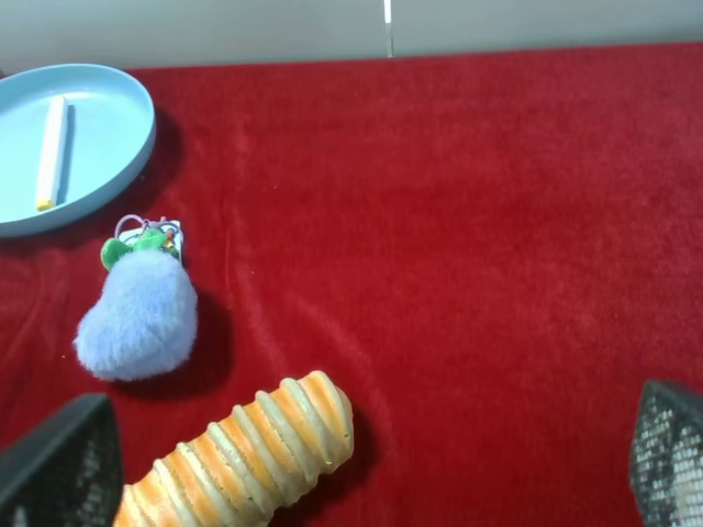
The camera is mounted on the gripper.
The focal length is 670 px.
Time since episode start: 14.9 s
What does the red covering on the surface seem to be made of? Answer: Velvet-like fabric
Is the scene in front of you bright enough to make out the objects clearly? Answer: Yes, the scene is lit well enough to see the objects clearly.
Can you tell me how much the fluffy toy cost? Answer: No, I can't tell its price.
Could you check if the point at (x=159, y=333) is closer to the camera than 96 centimeters? Answer: yes
What's the distance to the plate @ (x=109, y=120) from the camera position, in cm? A rough figure will do. Answer: The camera is 62 centimeters from the plate @ (x=109, y=120).
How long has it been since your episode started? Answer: It has been 14.9 seconds since the episode started.
